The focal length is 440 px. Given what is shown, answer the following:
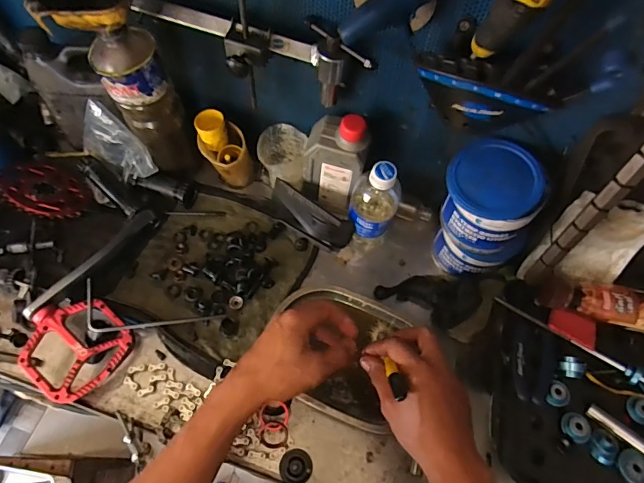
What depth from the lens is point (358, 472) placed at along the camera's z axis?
1.701ft

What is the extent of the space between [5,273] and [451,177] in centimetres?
59.1

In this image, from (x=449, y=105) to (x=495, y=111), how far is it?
0.046m

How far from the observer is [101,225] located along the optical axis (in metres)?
0.644

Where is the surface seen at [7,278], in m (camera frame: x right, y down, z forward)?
(-0.421, 0.050, 0.585)

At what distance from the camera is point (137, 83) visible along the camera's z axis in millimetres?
491

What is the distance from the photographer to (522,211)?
0.474 metres

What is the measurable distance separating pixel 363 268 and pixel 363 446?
235mm

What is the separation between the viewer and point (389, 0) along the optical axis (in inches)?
14.30

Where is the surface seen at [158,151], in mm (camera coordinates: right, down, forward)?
(-238, -131, 636)

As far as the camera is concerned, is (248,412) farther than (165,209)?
No

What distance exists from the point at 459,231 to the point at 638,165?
0.192 meters

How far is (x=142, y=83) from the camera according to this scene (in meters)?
0.493

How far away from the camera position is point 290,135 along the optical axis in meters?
0.628

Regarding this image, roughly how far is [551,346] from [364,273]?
254 mm

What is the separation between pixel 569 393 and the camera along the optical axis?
1.701 ft

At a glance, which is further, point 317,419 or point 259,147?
point 259,147

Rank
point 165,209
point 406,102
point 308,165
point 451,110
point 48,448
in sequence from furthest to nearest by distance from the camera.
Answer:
1. point 48,448
2. point 165,209
3. point 308,165
4. point 406,102
5. point 451,110

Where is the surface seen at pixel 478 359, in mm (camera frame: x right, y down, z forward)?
(204, 154, 572)

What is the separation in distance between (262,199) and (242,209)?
3.3 centimetres

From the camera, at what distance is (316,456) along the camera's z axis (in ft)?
1.721

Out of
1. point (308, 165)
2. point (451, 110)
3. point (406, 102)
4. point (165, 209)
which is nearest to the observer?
point (451, 110)

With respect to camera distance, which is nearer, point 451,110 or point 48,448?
point 451,110
